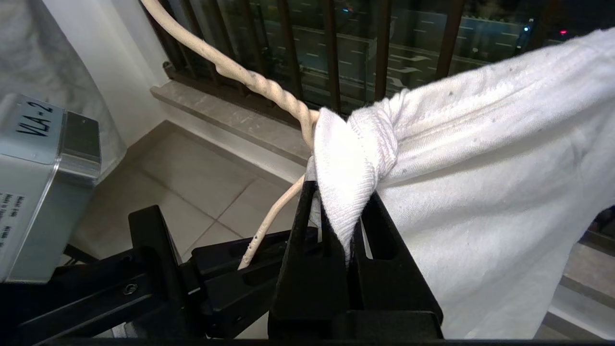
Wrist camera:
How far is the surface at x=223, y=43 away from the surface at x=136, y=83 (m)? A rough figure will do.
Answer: 0.4 m
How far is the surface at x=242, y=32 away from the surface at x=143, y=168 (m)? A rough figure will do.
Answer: 0.8 m
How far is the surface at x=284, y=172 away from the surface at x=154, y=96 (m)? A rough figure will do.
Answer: 0.6 m
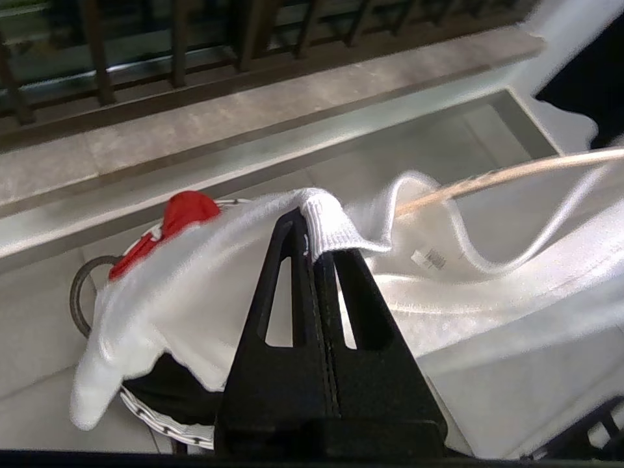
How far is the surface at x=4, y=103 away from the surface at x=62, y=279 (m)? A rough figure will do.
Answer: 0.4 m
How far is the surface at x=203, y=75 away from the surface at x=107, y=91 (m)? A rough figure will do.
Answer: 0.2 m
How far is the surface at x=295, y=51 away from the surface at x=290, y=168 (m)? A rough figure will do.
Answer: 0.3 m
